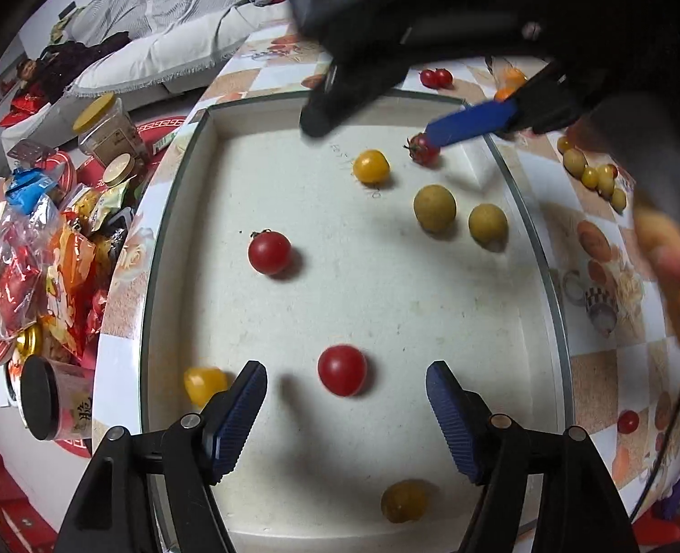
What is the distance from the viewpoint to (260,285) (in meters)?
0.15

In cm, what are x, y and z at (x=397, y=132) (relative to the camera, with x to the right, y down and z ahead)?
(4.5, -11.6, 20.1)

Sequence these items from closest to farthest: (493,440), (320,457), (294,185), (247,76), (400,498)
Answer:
(493,440) < (400,498) < (320,457) < (294,185) < (247,76)

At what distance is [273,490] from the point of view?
0.354 ft

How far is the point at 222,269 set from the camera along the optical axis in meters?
0.15

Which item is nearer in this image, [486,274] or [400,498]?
[400,498]

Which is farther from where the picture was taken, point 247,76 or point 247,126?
point 247,76

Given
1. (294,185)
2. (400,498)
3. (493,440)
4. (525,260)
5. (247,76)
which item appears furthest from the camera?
(247,76)

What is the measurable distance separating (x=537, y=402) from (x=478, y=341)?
0.183 feet

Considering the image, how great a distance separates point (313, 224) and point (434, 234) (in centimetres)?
7.4

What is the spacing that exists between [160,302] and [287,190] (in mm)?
104

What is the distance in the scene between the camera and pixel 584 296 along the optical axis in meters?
0.15

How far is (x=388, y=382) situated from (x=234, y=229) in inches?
4.97

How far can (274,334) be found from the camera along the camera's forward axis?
0.14m

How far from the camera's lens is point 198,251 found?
15.9 centimetres

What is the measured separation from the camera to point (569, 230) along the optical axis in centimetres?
17.3

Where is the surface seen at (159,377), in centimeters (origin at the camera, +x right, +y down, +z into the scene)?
(-9.0, 4.9, 11.1)

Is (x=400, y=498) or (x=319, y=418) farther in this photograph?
(x=319, y=418)

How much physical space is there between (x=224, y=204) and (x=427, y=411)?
0.17m

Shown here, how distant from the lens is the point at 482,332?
140mm

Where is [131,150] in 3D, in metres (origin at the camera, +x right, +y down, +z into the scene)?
(-0.421, -0.262, 0.408)

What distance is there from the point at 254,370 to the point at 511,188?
174 mm

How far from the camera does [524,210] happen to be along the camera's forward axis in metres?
0.14
